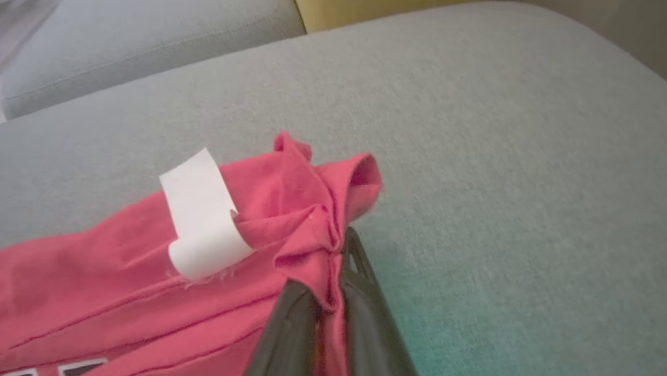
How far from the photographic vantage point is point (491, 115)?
0.727ft

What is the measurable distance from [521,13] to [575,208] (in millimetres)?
264

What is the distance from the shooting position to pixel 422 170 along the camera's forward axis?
0.641 feet

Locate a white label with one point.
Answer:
[204,218]

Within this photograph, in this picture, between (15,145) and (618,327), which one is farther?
(15,145)

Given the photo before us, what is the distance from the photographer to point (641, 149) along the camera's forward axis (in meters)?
0.190

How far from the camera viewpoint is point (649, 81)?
0.235 metres

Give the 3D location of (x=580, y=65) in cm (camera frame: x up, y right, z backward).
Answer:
(10.6, 21.3, -25.4)

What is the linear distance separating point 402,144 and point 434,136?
0.024 m

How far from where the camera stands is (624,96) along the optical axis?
0.225 metres

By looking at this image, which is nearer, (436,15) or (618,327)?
(618,327)

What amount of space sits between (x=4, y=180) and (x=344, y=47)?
13.49 inches

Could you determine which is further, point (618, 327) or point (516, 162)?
point (516, 162)

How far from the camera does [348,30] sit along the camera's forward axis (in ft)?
1.108

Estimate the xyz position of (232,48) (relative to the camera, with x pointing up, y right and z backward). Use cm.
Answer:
(23.2, -16.9, -49.8)

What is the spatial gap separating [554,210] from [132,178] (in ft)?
0.946

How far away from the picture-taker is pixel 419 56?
281mm

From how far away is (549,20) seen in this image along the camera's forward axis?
0.313 meters
